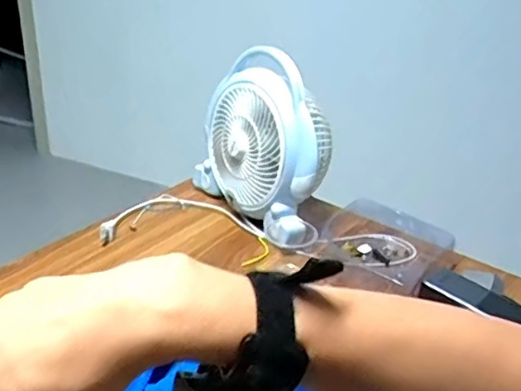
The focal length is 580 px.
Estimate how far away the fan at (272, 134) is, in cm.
89.4
